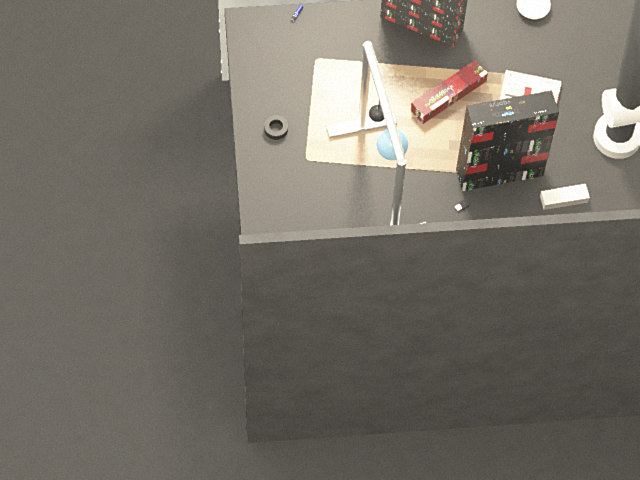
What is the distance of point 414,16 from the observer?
15.201 feet

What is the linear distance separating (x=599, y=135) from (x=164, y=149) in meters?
1.27

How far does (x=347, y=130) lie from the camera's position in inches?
178.99

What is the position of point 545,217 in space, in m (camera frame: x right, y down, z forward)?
(0.447, -0.045, 3.938)

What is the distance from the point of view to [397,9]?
464.1 centimetres

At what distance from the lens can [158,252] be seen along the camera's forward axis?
5108mm

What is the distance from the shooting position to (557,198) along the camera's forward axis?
14.650ft

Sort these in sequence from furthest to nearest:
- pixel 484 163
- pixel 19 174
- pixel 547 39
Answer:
pixel 19 174
pixel 547 39
pixel 484 163

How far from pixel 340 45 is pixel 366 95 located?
28.2 centimetres

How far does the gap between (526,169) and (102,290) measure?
121.1 cm

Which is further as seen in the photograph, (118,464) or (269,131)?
(118,464)

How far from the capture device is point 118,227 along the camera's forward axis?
5138mm

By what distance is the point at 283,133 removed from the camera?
453.3cm

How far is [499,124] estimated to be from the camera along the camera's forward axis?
424.8 centimetres

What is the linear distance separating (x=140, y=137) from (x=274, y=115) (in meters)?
0.80

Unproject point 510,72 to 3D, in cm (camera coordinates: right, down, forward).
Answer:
(44.3, -39.0, 462.3)

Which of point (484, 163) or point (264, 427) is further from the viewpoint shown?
point (264, 427)
